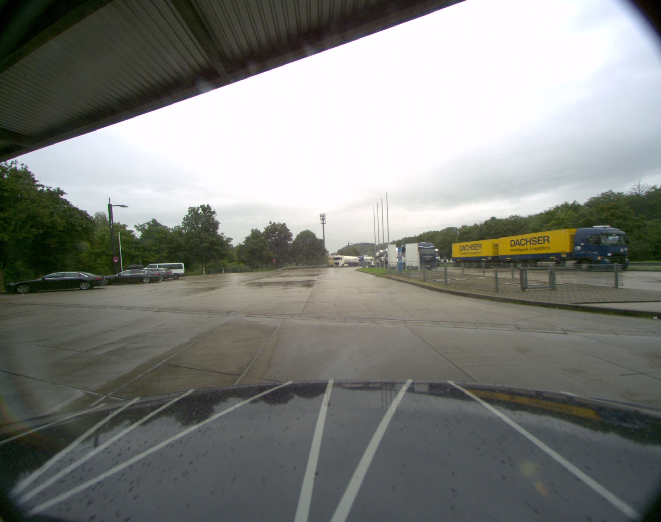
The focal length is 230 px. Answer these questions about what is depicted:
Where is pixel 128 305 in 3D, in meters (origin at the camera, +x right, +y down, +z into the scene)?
(-8.89, 1.82, 10.15)

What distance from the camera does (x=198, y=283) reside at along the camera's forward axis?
22159 mm

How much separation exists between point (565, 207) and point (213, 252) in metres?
61.8

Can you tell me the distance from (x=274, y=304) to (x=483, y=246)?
32568 millimetres

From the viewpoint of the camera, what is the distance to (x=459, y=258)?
36382mm

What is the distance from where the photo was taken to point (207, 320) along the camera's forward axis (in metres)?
7.13

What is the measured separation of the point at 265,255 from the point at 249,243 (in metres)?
4.85

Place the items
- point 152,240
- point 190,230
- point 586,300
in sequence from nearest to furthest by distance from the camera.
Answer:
1. point 586,300
2. point 152,240
3. point 190,230

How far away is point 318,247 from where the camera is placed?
210 feet

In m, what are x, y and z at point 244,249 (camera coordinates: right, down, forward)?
(-22.28, -3.68, 59.57)

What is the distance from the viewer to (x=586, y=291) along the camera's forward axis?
8.82 meters

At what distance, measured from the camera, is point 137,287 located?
18810 mm

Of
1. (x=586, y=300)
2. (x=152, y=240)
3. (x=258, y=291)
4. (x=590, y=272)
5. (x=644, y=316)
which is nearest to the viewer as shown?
(x=644, y=316)

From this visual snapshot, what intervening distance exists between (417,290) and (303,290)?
6.30 meters

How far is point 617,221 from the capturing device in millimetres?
32935

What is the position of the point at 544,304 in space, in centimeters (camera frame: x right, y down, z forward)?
(656, 126, 716)

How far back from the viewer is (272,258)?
180 feet

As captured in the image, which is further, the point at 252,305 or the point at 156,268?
the point at 156,268

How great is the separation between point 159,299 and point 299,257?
170 feet

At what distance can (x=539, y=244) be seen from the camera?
24365mm

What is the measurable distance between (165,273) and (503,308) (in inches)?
1170

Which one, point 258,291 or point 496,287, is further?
point 258,291
